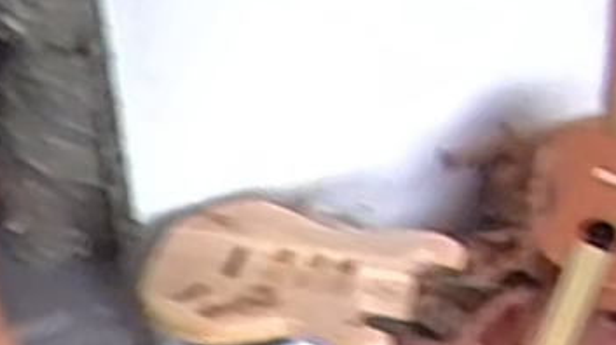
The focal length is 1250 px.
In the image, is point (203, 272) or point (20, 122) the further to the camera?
point (20, 122)

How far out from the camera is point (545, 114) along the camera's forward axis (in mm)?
2142

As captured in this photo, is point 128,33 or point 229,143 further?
point 229,143

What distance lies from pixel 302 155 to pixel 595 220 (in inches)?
21.25

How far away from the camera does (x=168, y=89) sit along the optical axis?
188.1cm

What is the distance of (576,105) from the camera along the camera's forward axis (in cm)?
214.3

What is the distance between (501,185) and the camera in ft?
6.486

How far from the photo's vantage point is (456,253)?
1772mm

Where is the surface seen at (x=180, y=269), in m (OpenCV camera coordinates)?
(-0.182, 0.138, 1.768)

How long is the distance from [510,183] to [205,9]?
0.563 m

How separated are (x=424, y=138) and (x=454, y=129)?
0.054 metres

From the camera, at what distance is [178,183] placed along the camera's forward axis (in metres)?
1.995

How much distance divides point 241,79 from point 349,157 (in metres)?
0.295

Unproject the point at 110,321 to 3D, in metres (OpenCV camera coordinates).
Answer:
(-0.333, 0.252, 2.092)

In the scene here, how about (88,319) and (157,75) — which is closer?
(157,75)

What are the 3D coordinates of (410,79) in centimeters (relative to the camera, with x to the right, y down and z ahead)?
(16.9, -15.3, 205.8)

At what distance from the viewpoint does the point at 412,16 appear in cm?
195.1

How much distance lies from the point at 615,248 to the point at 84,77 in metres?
0.837

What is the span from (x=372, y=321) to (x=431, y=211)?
0.335 metres

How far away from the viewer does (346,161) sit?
2142mm

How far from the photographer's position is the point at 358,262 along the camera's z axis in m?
1.777
